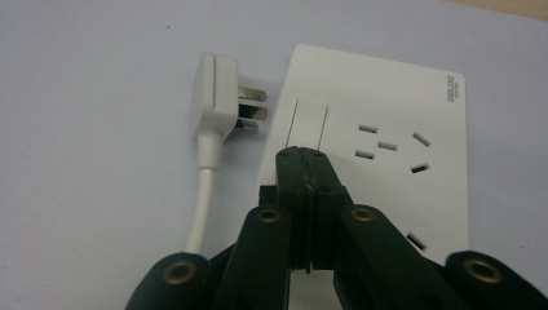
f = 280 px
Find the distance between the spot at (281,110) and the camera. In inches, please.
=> 5.1
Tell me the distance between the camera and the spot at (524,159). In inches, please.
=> 5.7
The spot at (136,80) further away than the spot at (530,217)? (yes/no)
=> Yes.
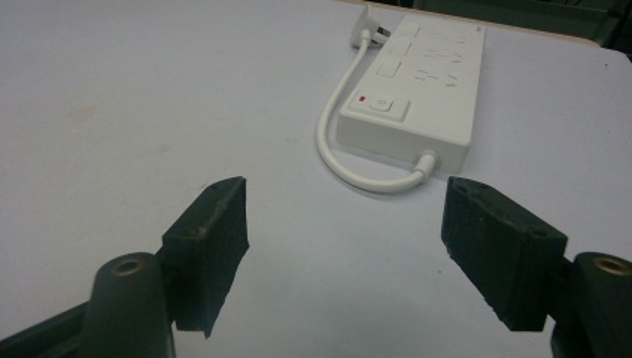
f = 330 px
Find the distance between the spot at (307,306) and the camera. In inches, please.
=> 5.8
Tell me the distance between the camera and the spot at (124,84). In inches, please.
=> 11.7
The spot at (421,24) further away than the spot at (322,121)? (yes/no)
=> Yes.
